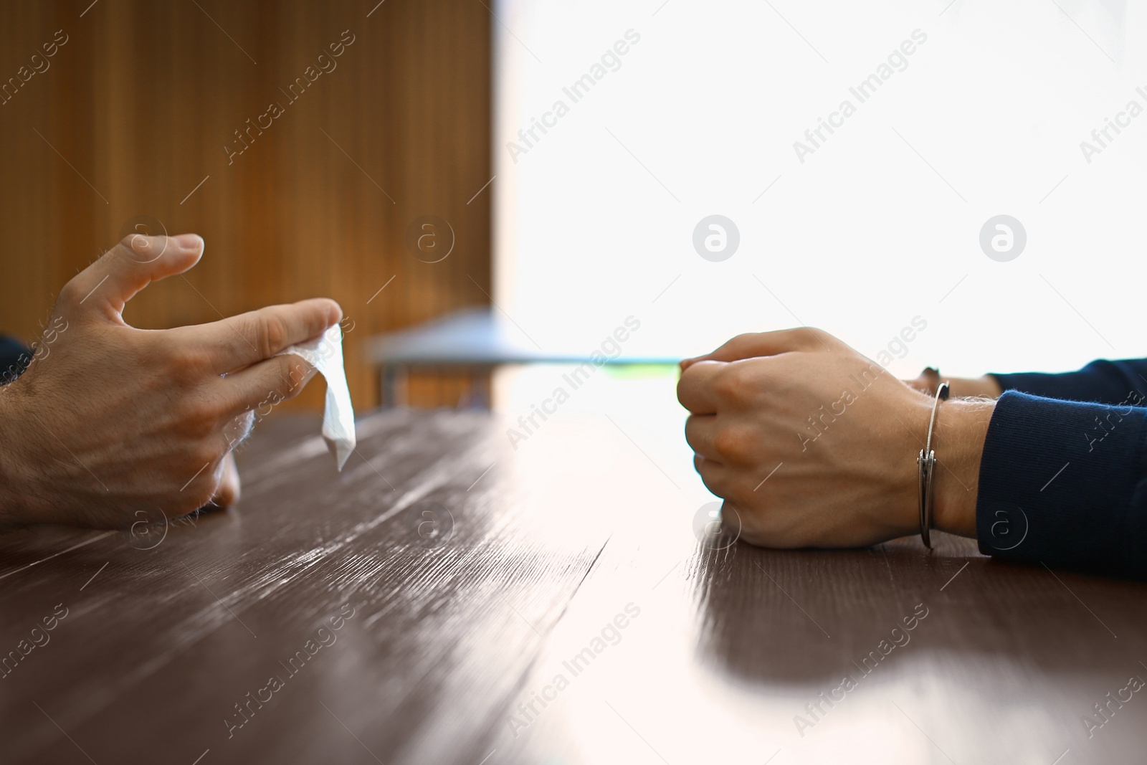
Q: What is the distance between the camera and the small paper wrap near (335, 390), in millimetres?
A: 473 mm.
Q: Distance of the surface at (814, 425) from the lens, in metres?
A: 0.457 m.
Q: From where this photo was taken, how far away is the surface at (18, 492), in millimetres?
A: 449 mm.
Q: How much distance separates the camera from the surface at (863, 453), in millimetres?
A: 450 mm.
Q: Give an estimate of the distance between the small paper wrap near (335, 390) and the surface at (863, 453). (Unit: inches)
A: 9.0 in.
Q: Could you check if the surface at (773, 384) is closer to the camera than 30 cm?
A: No.
